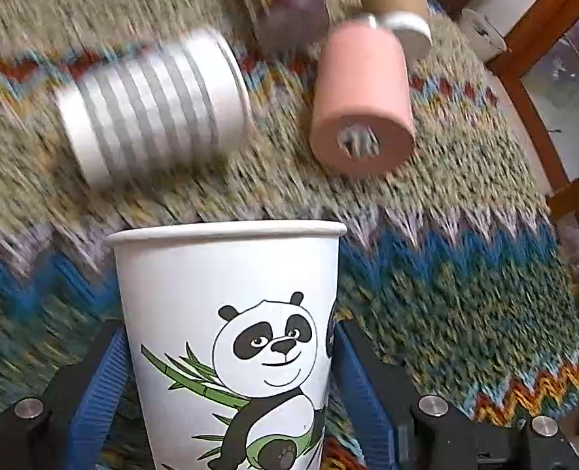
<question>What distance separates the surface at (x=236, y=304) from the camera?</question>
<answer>Around 3.4 inches.</answer>
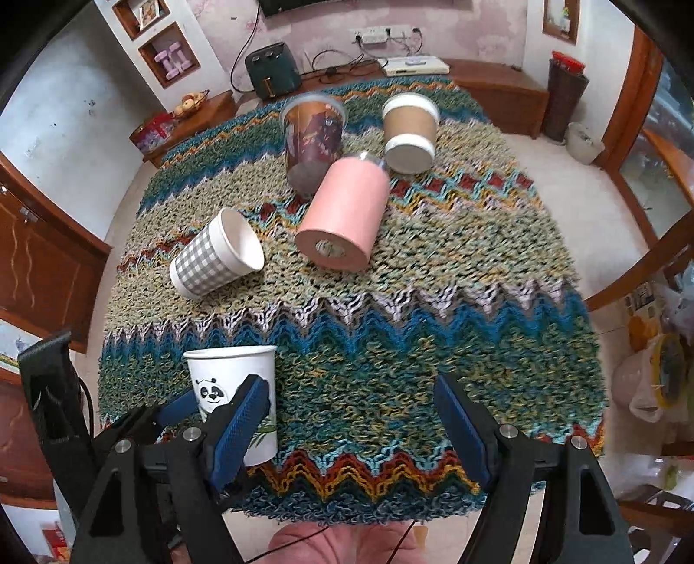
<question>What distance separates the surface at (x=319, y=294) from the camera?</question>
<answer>Around 9.7 inches.</answer>
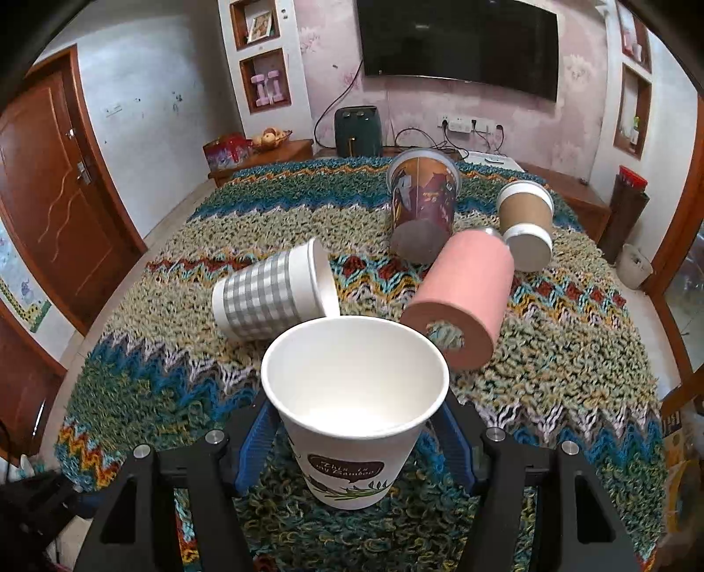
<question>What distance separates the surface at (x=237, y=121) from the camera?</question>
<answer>Around 92.2 inches.</answer>
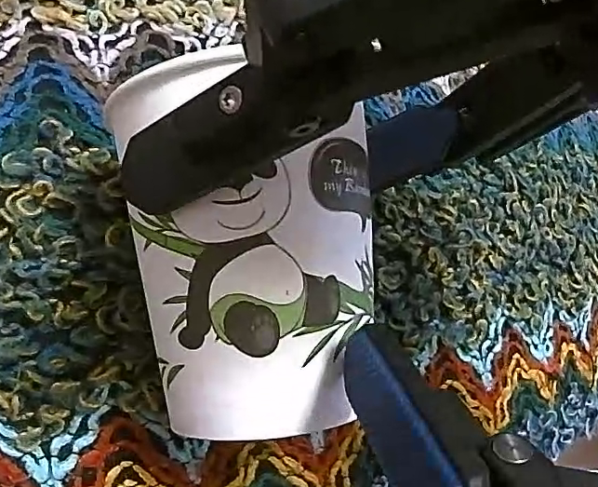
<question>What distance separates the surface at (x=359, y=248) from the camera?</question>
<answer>Around 5.5 inches.</answer>
